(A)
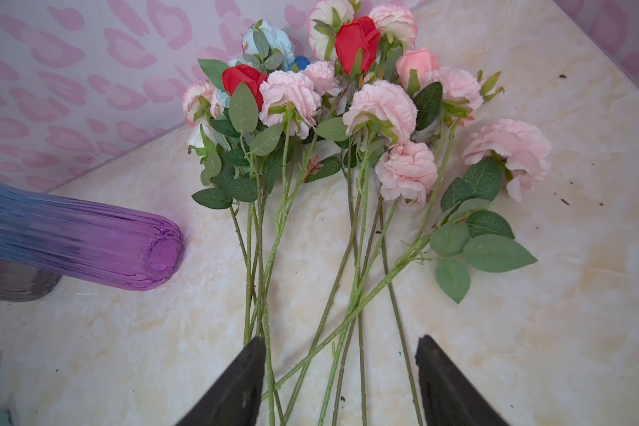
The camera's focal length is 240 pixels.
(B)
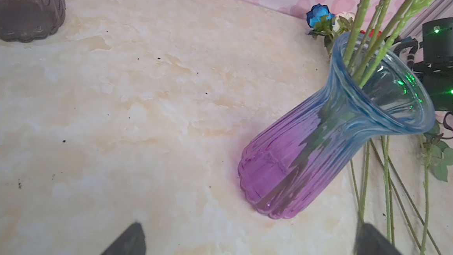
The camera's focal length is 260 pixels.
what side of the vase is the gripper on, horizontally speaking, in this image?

left

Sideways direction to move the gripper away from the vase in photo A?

right

